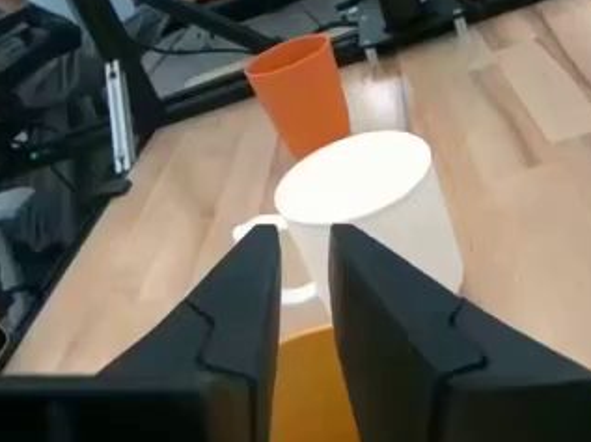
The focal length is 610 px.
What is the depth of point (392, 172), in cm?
31.7
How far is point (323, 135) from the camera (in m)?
0.531
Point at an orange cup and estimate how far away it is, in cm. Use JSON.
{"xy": [293, 77], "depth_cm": 50.2}
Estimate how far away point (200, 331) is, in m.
0.067
